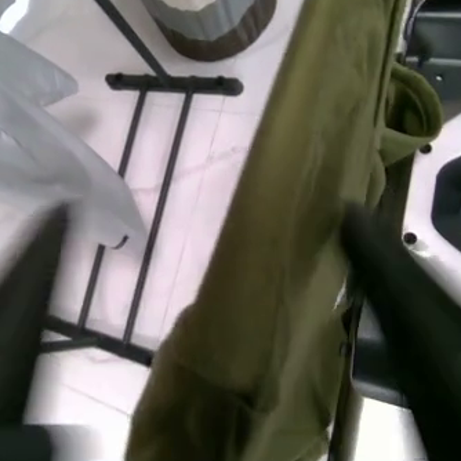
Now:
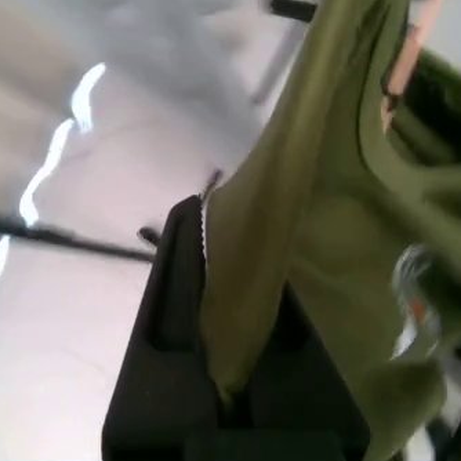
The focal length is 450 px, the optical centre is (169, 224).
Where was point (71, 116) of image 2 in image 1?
out of view
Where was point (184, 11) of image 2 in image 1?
[25, 105]
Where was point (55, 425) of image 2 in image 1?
out of view
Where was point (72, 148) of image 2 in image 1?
out of view
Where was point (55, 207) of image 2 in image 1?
out of view
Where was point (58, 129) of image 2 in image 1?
out of view
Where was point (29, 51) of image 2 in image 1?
out of view
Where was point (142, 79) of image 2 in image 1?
out of view
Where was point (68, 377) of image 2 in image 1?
out of view
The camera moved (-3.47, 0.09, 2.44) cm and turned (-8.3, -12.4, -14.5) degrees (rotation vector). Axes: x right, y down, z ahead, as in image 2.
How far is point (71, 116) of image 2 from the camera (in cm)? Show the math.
In image 1: out of view, so can't triangulate
Depth ≈ 154.7 cm
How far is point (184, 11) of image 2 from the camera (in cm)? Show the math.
In image 1: (25, 105)
Lens distortion: small
Without the rotation = (25, 105) rotated by (8.3, 12.4, 14.5) degrees = (164, 17)
Parallax in x = 164 - 184 = -20 px
Pixels from centre = 164 - 169 = -5 px
Depth = (focal length × move right - pixels from centre × move ahead) / parallax = (450 × (-3.47) - (-5) × 2.44) / (-20) = (-1561.5 - (-12.2)) / (-20) = -1549.3 / (-20) = 77.5 cm
